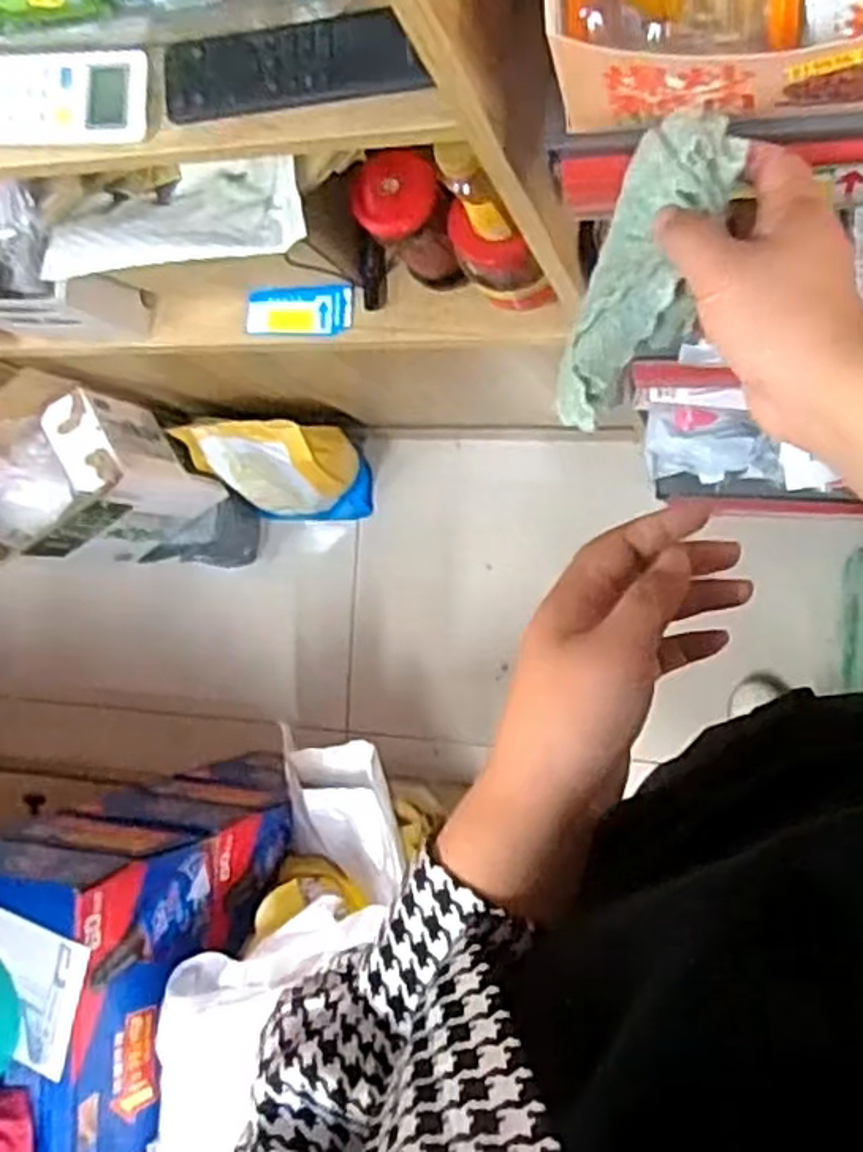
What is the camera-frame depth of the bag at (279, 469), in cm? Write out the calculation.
Edge pixels: (192, 464), (366, 464)
Actual size across the line of sight ≈ 25.3 cm
Apparent size = 366 − 192 = 174 px
Focal length ≈ 930 px
Distance = focal length × actual size / apparent size = 930 × 25.3 / 174 = 135.2 cm
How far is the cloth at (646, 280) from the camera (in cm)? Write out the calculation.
Edge pixels: (710, 114), (590, 432)
Actual size across the line of sight ≈ 15.4 cm
Apparent size = √((710 − 590)² + (432 − 114)²) = 340 px
Distance = focal length × actual size / apparent size = 930 × 15.4 / 340 = 42.1 cm
